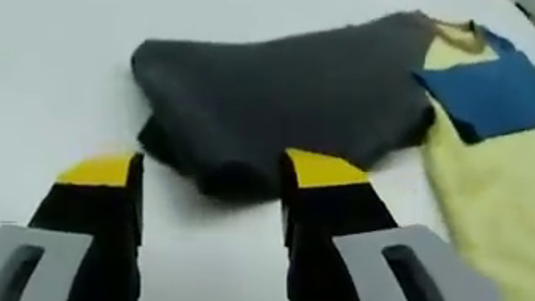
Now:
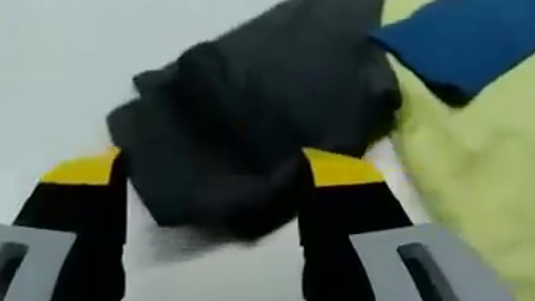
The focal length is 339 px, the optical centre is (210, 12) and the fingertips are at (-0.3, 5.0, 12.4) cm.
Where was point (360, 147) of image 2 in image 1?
[390, 148]
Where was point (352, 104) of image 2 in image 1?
[397, 115]
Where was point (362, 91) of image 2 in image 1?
[408, 107]
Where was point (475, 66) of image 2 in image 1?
[487, 119]
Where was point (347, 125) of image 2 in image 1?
[390, 129]
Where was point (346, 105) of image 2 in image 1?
[391, 114]
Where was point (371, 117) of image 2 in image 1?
[410, 128]
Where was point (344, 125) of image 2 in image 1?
[387, 128]
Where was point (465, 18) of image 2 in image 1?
[486, 84]
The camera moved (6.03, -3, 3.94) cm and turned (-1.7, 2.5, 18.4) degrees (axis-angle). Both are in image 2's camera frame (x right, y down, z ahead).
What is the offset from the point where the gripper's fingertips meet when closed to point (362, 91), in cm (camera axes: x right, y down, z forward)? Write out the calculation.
In image 1: (408, 107)
Lens distortion: large, but it has little effect on this depth
Without the rotation = (408, 107) rotated by (1.7, -2.5, -18.4) degrees = (405, 31)
Disparity in y = 31 - 91 = -60 px
Pixels from centre = 31 - 12 = 19 px
Depth = (focal length · move down - pixels from centre · move ahead) / disparity = (339 · (-3) - 19 · 3.94) / (-60) = (-1017 - 74.86) / (-60) = -1091.86 / (-60) = 18.2 cm
Right of the camera ≈ 9.0 cm
Down from the camera ≈ 4.7 cm
Offset = (right, down, depth) - fingertips = (9.0, 4.7, 18.2) - (-0.3, 5.0, 12.4) = (9.3, -0.3, 5.8) cm
Between the fingers? no
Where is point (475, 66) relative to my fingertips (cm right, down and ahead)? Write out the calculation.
In image 1: (487, 119)
Lens distortion: too large to triangulate
Depth by eye ≈ 18.6 cm
Right of the camera ≈ 19.1 cm
Down from the camera ≈ 3.9 cm
Offset = (right, down, depth) - fingertips = (19.1, 3.9, 18.6) - (-0.3, 5.0, 12.4) = (19.4, -1.1, 6.2) cm
Between the fingers? no
